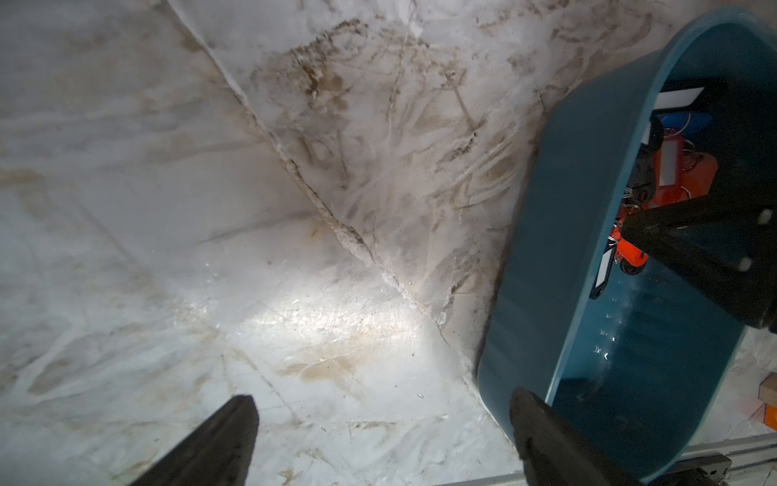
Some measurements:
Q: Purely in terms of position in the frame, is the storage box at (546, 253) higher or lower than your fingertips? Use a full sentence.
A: The storage box at (546, 253) is higher in the frame.
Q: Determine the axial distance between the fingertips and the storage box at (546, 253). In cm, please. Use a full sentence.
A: Looking down the gripper's axis, the fingertips are behind the storage box at (546, 253) by 7.0 centimetres.
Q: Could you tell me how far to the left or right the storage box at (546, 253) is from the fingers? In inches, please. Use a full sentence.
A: In the left-right direction, the storage box at (546, 253) is displaced from the claw by 3.5 inches right.
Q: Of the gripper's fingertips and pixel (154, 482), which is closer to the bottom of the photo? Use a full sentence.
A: Pixel (154, 482) is closer to the bottom edge than the gripper's fingertips.
